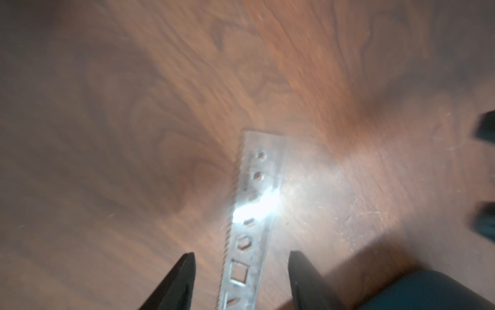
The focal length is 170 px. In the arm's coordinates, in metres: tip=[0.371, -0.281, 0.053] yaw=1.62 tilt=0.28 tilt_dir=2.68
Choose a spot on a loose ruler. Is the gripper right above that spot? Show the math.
Loose ruler: pixel (252, 215)
Spot straight below the gripper: (237, 215)
Gap right in the picture ≈ 0.012 m
Gap up in the picture ≈ -0.001 m
Picture right, in the arm's axes = (cos(yaw), sin(yaw)) = (cos(1.62), sin(1.62)) = (-0.049, 0.999)
Picture up, in the arm's axes = (-sin(yaw), cos(yaw)) = (-0.999, -0.049)
Move = gap right × picture right + gap up × picture up = 0.012 × (-0.049, 0.999) + (-0.001) × (-0.999, -0.049) = (0.000, 0.012) m
Target = tip + move = (0.371, -0.281) + (0.000, 0.012) = (0.371, -0.269) m
Length of the move = √(0.000² + 0.012²) = 0.012 m
Lined up (within 0.02 m)? 0.012 < 0.02, so yes
